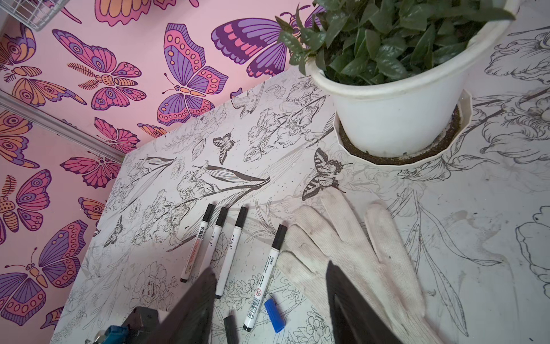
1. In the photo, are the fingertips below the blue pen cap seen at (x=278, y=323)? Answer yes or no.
No.
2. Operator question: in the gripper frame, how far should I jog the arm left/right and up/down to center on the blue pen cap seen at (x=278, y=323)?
The in-plane displacement from the gripper axis to the blue pen cap seen at (x=278, y=323) amounts to 0.9cm to the right and 18.5cm down.
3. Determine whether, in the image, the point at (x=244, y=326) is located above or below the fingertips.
The point at (x=244, y=326) appears below the fingertips in the image.
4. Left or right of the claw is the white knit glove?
Looks like right.
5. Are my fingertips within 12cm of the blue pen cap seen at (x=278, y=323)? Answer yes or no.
no
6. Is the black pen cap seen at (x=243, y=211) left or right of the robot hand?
Left, I think.
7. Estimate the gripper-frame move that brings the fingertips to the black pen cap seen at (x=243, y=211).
Move the gripper 5.0cm to the left, 13.2cm down and 21.5cm forward.
